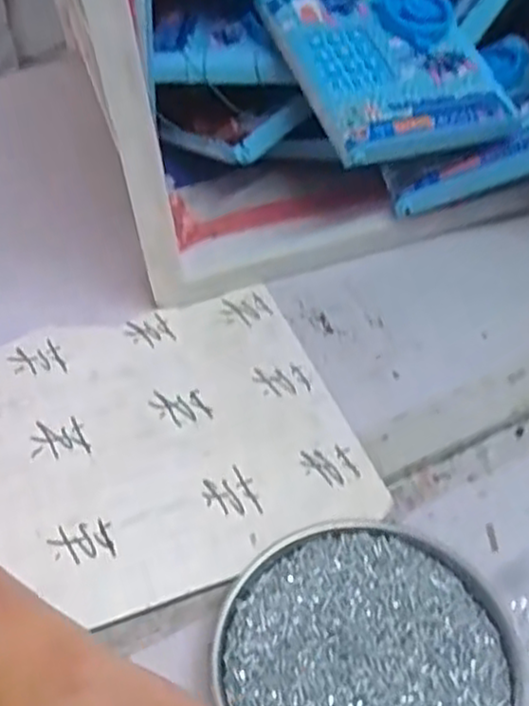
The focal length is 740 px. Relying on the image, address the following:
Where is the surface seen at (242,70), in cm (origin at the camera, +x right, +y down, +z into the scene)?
(-1.6, -20.1, 54.2)

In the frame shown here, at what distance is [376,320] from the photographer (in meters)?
0.503

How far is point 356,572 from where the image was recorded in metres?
0.361

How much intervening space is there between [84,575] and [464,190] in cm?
35.9

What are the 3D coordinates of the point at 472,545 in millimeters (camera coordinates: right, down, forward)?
(111, 103, 389)

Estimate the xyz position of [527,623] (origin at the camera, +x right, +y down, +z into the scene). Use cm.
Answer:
(12.8, 13.2, 35.3)

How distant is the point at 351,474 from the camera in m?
0.415

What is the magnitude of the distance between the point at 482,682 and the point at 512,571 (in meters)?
0.073

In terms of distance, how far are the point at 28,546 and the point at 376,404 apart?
218mm

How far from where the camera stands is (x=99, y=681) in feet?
0.805

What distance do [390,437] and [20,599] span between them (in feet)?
0.784

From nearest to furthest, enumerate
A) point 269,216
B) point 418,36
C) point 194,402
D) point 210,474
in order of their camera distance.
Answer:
point 210,474, point 194,402, point 418,36, point 269,216

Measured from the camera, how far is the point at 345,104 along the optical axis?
47.8 cm

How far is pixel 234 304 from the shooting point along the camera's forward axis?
1.710 feet

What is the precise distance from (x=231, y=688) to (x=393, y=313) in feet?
0.898

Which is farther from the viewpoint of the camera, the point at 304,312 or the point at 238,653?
the point at 304,312

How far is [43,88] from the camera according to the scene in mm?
723

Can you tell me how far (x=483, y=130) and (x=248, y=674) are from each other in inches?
14.41

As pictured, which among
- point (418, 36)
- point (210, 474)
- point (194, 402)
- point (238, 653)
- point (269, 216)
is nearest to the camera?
point (238, 653)

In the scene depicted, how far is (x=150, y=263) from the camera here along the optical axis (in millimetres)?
509

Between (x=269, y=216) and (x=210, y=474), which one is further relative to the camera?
(x=269, y=216)

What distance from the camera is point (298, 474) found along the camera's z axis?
41.7cm

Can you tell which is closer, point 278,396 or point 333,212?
point 278,396
